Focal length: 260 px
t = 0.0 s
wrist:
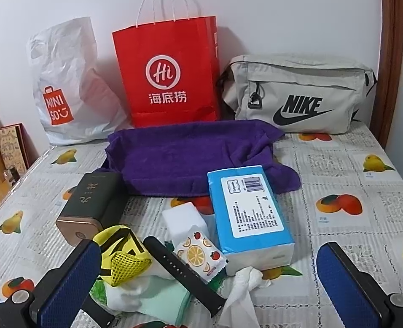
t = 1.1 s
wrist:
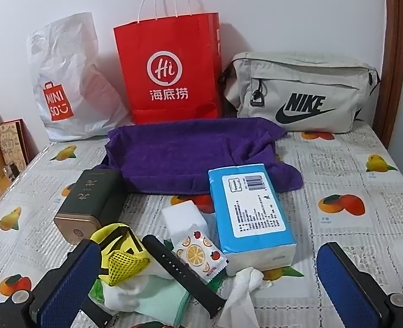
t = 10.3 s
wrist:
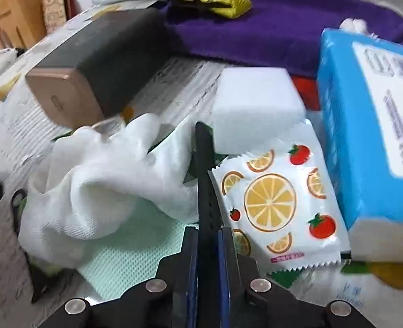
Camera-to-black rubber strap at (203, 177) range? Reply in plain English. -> As far as I can tell, the black rubber strap at (203, 177) is 13.1 centimeters from the camera.
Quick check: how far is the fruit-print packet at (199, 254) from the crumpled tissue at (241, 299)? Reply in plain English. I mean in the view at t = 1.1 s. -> The fruit-print packet at (199, 254) and the crumpled tissue at (241, 299) are 7.3 centimeters apart.
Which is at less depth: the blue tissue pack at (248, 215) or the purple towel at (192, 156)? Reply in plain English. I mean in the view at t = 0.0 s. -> Between the blue tissue pack at (248, 215) and the purple towel at (192, 156), the one more in the foreground is the blue tissue pack.
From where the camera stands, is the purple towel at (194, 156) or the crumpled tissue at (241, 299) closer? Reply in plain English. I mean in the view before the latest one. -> Between the purple towel at (194, 156) and the crumpled tissue at (241, 299), the one that comes first in depth is the crumpled tissue.
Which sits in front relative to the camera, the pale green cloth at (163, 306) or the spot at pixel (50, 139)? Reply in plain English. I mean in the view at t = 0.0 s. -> Checking the pale green cloth at (163, 306) against the spot at pixel (50, 139), the one with less depth is the pale green cloth at (163, 306).
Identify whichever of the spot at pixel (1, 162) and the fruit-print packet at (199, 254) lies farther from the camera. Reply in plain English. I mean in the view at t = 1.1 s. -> Between the spot at pixel (1, 162) and the fruit-print packet at (199, 254), the one lying at greater depth is the spot at pixel (1, 162).
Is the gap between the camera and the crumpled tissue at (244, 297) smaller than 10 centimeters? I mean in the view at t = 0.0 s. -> No.
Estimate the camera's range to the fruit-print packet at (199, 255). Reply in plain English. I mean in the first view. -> The distance from the camera to the fruit-print packet at (199, 255) comes out to 30.4 centimeters.
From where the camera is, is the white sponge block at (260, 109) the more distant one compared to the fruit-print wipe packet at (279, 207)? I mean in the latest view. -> Yes.
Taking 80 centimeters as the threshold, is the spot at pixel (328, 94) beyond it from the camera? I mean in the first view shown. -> No.
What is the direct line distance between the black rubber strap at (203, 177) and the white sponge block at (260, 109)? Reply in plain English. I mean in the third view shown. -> The distance from the black rubber strap at (203, 177) to the white sponge block at (260, 109) is 4.6 centimeters.
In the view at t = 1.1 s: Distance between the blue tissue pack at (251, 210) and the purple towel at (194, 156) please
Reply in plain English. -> The segment joining the blue tissue pack at (251, 210) and the purple towel at (194, 156) has a length of 23.9 centimeters.
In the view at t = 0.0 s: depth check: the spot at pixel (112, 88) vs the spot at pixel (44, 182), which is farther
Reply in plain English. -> Of the two, the spot at pixel (112, 88) and the spot at pixel (44, 182), the farther is the spot at pixel (112, 88).
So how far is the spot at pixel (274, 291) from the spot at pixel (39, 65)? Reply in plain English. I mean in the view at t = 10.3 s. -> From the spot at pixel (274, 291) to the spot at pixel (39, 65) it is 23.3 centimeters.
